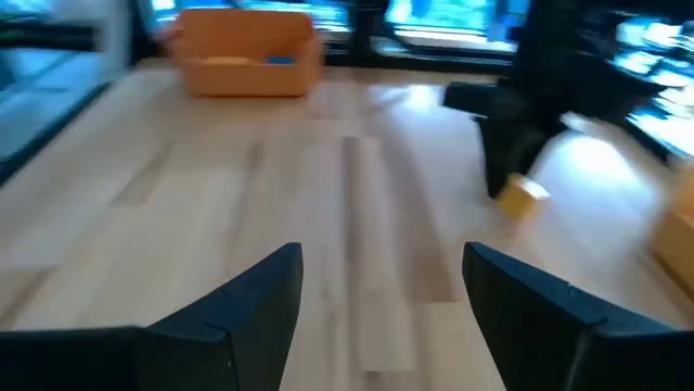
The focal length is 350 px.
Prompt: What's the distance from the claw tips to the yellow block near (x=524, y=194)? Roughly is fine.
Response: From the end effector fingertips to the yellow block near (x=524, y=194) it is 26 cm.

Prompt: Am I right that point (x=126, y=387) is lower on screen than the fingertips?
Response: Yes.

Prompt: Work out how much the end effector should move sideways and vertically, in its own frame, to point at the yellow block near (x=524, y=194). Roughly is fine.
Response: The alignment correction needed for the yellow block near (x=524, y=194) in the tool frame is 15 cm right and 6 cm down.

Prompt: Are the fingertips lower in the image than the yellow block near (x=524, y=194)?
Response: Yes.

